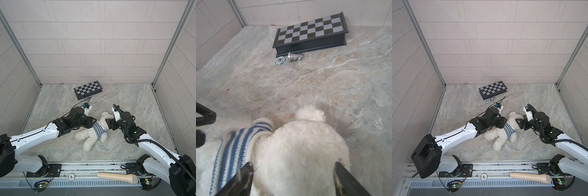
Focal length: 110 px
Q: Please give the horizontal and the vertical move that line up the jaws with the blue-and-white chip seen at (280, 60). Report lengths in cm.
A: 3.5 cm to the left, 4.3 cm up
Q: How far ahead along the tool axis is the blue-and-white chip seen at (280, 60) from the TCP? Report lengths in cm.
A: 37.3 cm
